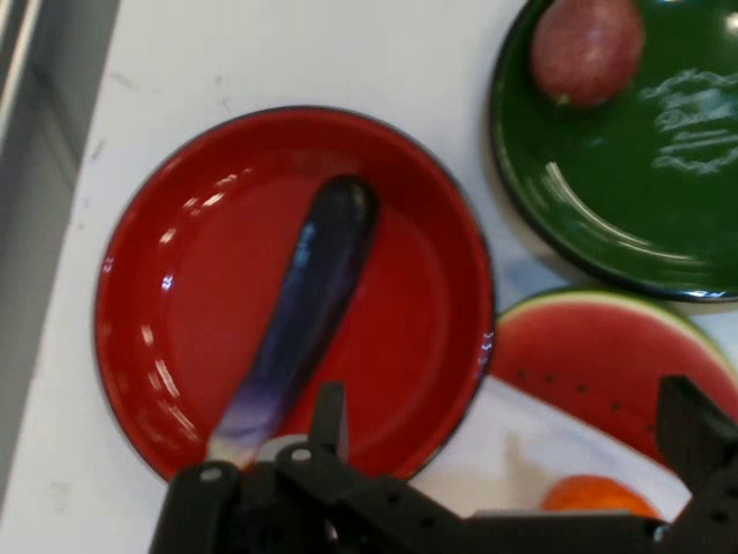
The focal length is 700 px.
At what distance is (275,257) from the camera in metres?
0.442

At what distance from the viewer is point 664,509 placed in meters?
0.364

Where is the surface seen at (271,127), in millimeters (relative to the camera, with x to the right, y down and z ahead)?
(-61, -92, 432)

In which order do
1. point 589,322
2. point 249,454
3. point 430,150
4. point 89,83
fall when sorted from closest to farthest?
point 589,322 < point 249,454 < point 430,150 < point 89,83

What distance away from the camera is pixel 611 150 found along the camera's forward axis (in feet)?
1.323

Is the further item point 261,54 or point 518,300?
point 261,54

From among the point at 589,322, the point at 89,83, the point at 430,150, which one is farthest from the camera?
the point at 89,83

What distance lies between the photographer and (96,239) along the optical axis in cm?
47.9

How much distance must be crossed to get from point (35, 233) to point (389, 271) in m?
0.499

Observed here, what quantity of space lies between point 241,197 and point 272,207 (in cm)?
2.3

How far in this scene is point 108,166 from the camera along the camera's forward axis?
490mm

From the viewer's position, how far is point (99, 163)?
19.38 inches

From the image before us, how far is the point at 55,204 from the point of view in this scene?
78.5cm

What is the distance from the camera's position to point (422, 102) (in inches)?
17.55

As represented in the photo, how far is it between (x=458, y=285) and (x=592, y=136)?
0.116 m

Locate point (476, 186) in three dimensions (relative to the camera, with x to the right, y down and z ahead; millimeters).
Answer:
(65, -55, 425)

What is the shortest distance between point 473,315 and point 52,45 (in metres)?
0.545

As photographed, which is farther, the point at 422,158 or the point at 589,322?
the point at 422,158

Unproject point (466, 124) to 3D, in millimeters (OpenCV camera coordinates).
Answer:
(60, -95, 436)

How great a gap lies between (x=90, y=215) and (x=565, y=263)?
0.318m

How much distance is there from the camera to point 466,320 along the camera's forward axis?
0.389m

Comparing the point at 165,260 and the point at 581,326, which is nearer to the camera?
the point at 581,326

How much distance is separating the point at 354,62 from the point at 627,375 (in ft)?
0.858
